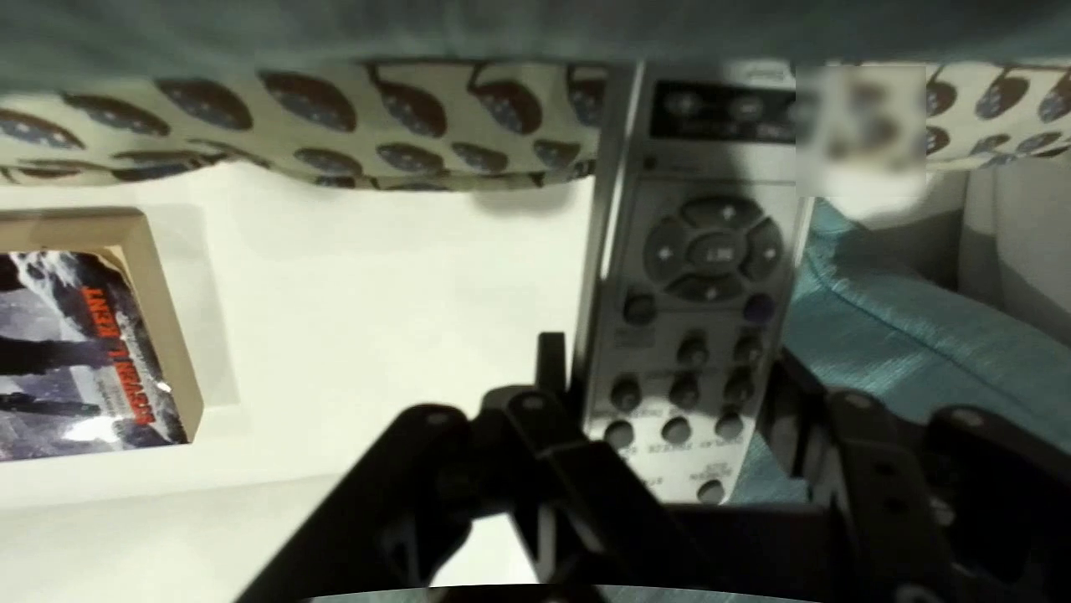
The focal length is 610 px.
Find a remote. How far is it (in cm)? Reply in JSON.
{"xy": [700, 216], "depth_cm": 12.5}
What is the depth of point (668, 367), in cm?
13.9
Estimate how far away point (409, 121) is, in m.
0.143
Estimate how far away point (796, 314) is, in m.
0.294
